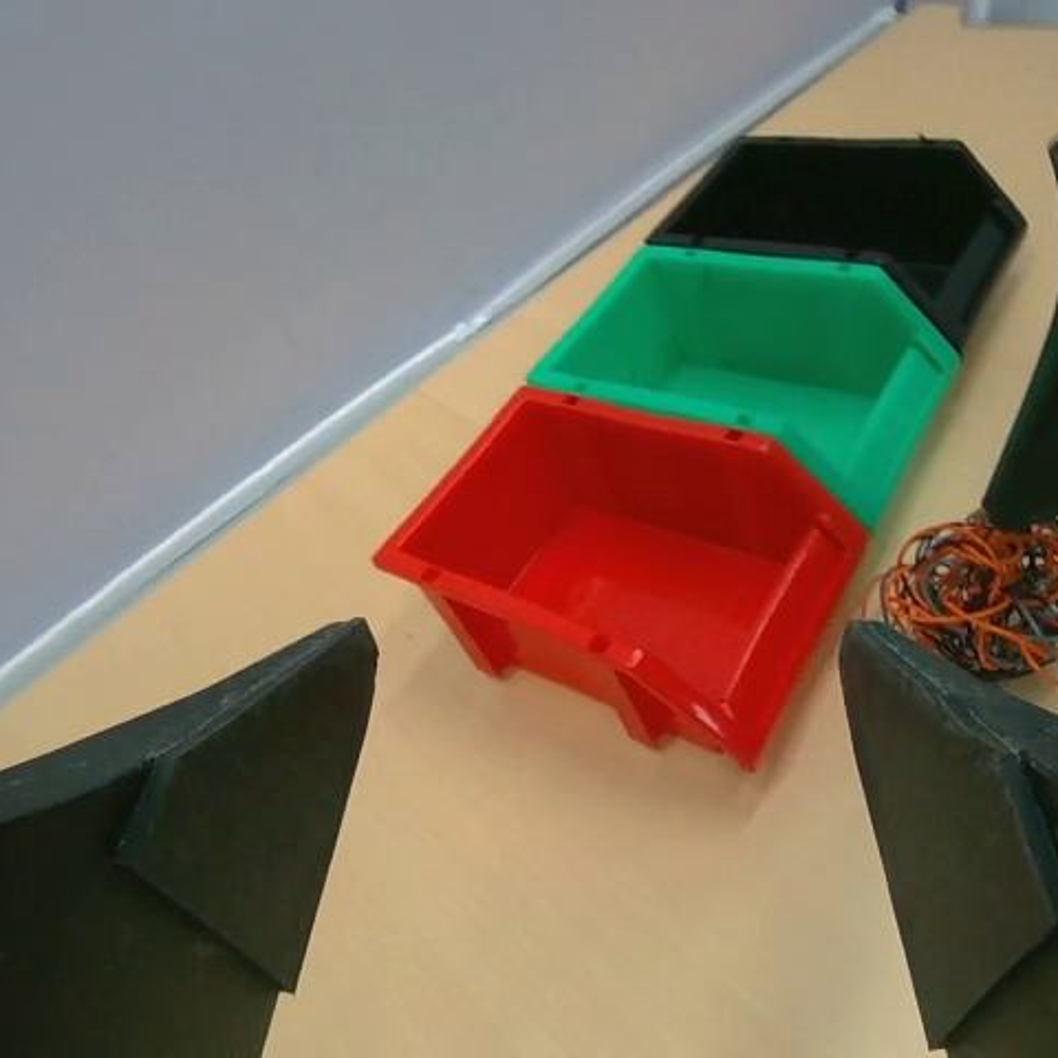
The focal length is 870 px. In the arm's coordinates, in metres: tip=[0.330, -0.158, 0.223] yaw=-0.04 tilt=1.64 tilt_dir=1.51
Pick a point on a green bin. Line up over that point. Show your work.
Green bin: pixel (812, 353)
Where the gripper would land: (794, 988)
Offset right in the image ≈ 0.054 m
Offset up in the image ≈ 0.303 m
Image right, in the arm's axes = (cos(yaw), sin(yaw)) = (cos(-0.04), sin(-0.04)) = (0.999, -0.040)
Image up, in the arm's axes = (-sin(yaw), cos(yaw)) = (0.040, 0.999)
Move = offset right · image right + offset up · image up = 0.054 · (0.999, -0.040) + 0.303 · (0.040, 0.999) = (0.066, 0.301) m
Goal = tip + move = (0.330, -0.158) + (0.066, 0.301) = (0.396, 0.143) m
Distance to move = √(0.066² + 0.301²) = 0.308 m
Lined up to begin with (within 0.02 m)? 0.308 ≥ 0.02, so no
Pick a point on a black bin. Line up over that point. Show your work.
Black bin: pixel (913, 208)
Where the gripper would land: (794, 988)
Offset right in the image ≈ 0.129 m
Offset up in the image ≈ 0.400 m
Image right, in the arm's axes = (cos(yaw), sin(yaw)) = (cos(-0.04), sin(-0.04)) = (0.999, -0.040)
Image up, in the arm's axes = (-sin(yaw), cos(yaw)) = (0.040, 0.999)
Move = offset right · image right + offset up · image up = 0.129 · (0.999, -0.040) + 0.400 · (0.040, 0.999) = (0.145, 0.394) m
Goal = tip + move = (0.330, -0.158) + (0.145, 0.394) = (0.475, 0.236) m
Distance to move = √(0.145² + 0.394²) = 0.420 m
Lined up to begin with (within 0.02 m)? 0.420 ≥ 0.02, so no
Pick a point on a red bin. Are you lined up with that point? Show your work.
Red bin: pixel (644, 560)
Where the gripper would land: (794, 988)
Offset right in the image ≈ -0.049 m
Offset up in the image ≈ 0.201 m
Image right, in the arm's axes = (cos(yaw), sin(yaw)) = (cos(-0.04), sin(-0.04)) = (0.999, -0.040)
Image up, in the arm's axes = (-sin(yaw), cos(yaw)) = (0.040, 0.999)
Move = offset right · image right + offset up · image up = -0.049 · (0.999, -0.040) + 0.201 · (0.040, 0.999) = (-0.041, 0.203) m
Goal = tip + move = (0.330, -0.158) + (-0.041, 0.203) = (0.289, 0.045) m
Distance to move = √((-0.041)² + 0.203²) = 0.207 m
Lined up (within 0.02 m)? 0.207 ≥ 0.02, so no
